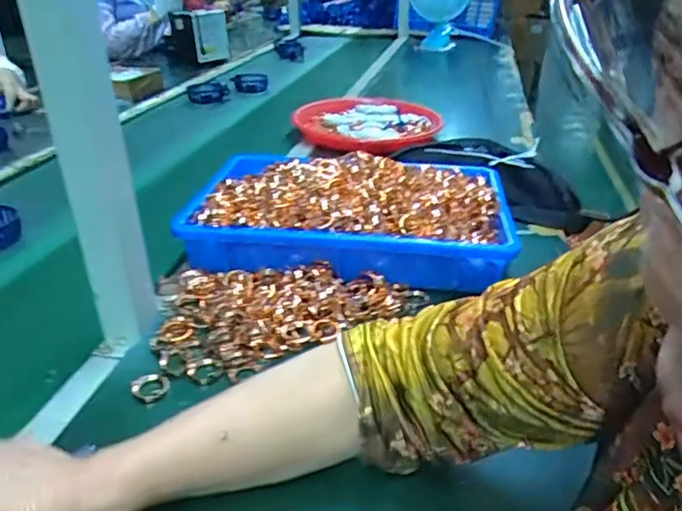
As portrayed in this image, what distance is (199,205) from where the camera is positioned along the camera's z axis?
640 millimetres

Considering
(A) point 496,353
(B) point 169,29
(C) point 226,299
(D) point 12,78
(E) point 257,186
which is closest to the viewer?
(A) point 496,353

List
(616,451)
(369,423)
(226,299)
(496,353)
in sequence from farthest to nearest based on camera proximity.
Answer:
(226,299)
(369,423)
(496,353)
(616,451)

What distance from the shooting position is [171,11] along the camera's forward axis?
1.588m

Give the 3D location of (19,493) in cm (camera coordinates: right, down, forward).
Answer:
(-17.9, 13.2, 31.2)

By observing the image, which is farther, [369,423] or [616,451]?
[369,423]

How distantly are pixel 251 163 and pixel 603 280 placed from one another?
597 millimetres

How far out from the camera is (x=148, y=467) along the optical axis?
32.9 centimetres

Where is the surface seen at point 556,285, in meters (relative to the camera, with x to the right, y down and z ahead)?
(0.107, 0.015, 0.278)

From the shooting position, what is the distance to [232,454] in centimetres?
34.3

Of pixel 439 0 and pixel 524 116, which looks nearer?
pixel 524 116

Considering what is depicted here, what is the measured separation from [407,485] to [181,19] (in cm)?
154.9

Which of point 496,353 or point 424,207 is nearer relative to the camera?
point 496,353

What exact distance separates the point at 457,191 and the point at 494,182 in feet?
0.390

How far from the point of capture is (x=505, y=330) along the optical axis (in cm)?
29.5

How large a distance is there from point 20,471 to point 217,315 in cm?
23.2

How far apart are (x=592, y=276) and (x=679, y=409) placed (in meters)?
0.180

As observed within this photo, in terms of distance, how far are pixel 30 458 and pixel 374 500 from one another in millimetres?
214

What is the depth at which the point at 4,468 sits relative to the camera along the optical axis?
0.324m

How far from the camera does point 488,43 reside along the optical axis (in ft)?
7.725

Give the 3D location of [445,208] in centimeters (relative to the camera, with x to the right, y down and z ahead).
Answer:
(11.5, -5.2, 62.0)

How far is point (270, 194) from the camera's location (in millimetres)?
614

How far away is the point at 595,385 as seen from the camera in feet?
0.880
